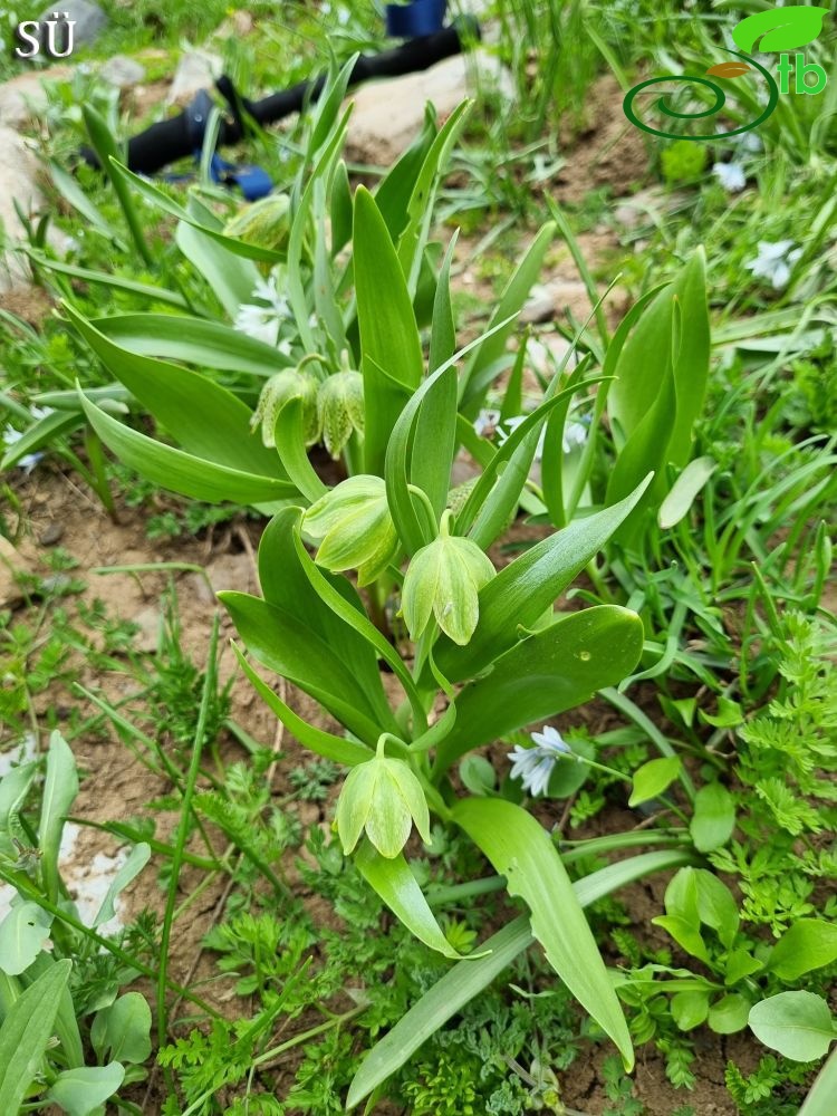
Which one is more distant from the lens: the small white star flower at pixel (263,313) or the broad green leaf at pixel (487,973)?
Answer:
the small white star flower
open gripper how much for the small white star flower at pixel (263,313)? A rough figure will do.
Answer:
3 cm
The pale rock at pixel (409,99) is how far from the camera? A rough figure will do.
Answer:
70 cm
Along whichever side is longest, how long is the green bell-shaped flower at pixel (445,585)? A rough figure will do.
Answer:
4 cm
